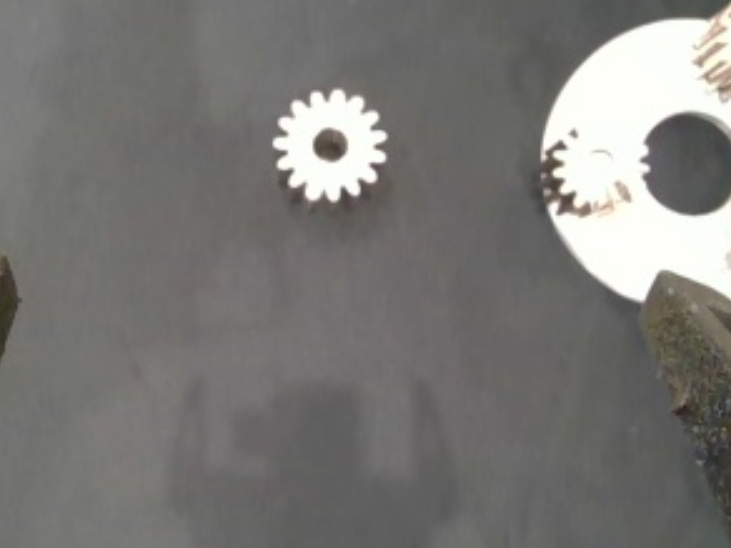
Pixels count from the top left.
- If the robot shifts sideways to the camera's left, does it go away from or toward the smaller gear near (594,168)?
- away from
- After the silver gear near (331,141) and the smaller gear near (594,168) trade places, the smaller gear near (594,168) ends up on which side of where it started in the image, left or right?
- left
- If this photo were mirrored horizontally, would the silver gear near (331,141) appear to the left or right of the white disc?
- right
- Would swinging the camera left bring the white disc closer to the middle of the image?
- no
